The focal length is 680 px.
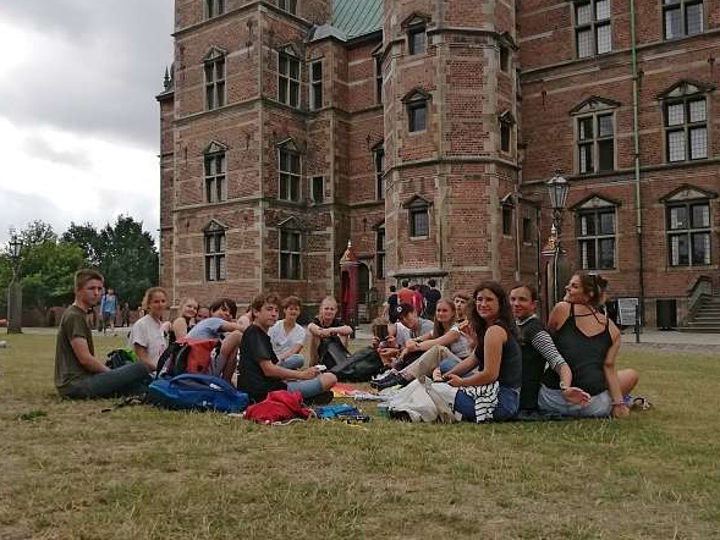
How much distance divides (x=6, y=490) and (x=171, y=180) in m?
33.9

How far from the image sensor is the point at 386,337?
1032 centimetres

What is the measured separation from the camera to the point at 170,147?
119 feet

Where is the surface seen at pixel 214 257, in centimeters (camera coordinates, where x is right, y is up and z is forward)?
(-622, 55, 2905)

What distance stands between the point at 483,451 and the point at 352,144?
2544 cm

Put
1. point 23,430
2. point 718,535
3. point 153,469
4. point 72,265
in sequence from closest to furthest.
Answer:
point 718,535 < point 153,469 < point 23,430 < point 72,265

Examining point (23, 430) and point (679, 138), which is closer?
point (23, 430)

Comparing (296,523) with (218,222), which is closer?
(296,523)

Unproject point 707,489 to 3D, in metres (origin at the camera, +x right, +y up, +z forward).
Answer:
(2.09, -1.32, 4.08)

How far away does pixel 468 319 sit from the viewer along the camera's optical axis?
268 inches

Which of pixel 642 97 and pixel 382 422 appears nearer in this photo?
pixel 382 422

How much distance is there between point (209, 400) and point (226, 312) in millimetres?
2261

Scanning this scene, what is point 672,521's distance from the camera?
3.52 meters

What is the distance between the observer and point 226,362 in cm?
842

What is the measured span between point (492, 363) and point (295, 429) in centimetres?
190

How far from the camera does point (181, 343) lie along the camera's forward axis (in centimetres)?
754

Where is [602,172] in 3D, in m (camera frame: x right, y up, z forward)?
(8.58, 3.45, 24.08)

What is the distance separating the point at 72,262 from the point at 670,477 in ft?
211

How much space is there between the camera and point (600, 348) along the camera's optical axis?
6.59 metres

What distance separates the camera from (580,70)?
2465cm

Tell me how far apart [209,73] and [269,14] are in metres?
3.74

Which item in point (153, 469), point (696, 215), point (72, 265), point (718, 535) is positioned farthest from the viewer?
point (72, 265)

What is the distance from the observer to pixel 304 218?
2936 cm
